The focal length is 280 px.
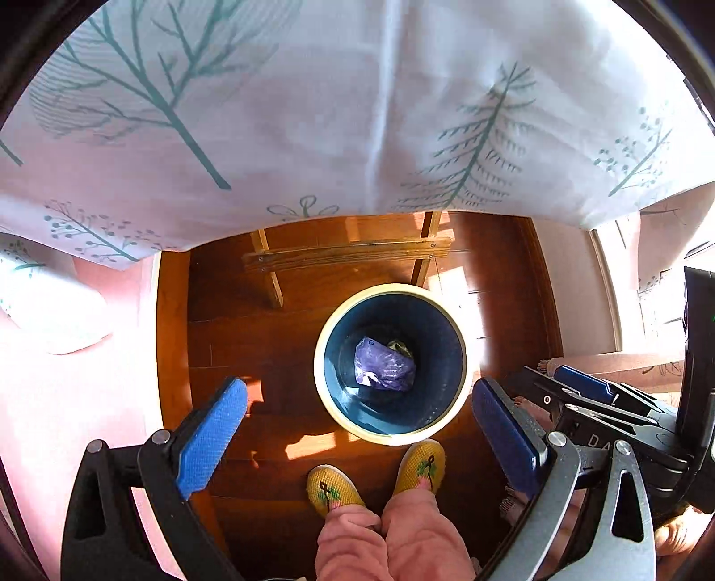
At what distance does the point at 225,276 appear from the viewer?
65.5 cm

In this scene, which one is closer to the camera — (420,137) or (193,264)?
(420,137)

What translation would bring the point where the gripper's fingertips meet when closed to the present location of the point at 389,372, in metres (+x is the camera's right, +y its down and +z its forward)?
(0.071, 0.116, 0.452)

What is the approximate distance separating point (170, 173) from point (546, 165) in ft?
0.591

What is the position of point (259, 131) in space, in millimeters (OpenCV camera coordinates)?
(-36, -63, 82)

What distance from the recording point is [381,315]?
53.7 cm

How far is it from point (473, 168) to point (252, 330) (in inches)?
24.27

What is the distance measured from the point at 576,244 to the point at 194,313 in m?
0.971

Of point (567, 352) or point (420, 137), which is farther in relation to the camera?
point (567, 352)

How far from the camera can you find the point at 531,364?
0.649 meters

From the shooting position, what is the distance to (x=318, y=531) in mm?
520

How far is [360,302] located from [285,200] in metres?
0.288

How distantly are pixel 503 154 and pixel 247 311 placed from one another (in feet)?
2.105

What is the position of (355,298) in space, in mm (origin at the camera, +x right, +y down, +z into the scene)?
(-1, -6, 403)

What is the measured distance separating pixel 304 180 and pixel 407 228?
64.3 centimetres

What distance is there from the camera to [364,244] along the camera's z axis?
0.519m

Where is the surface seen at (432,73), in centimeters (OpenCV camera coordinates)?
(2.5, -7.6, 6.5)

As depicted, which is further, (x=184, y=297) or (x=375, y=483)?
(x=375, y=483)

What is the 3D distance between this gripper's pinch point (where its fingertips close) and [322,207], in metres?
0.089

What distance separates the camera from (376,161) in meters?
0.110

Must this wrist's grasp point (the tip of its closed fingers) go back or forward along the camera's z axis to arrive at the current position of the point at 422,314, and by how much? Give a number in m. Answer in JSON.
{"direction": "forward", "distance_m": 0.349}

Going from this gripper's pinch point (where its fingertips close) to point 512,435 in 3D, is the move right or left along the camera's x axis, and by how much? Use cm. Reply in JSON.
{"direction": "right", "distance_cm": 5.2}

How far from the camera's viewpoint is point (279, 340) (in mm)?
629

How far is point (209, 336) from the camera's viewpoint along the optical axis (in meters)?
0.619

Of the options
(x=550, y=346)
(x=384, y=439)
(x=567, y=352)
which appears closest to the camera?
(x=384, y=439)

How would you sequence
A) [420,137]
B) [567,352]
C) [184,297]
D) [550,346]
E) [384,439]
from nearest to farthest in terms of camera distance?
1. [420,137]
2. [384,439]
3. [184,297]
4. [567,352]
5. [550,346]

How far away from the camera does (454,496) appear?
56.1 cm
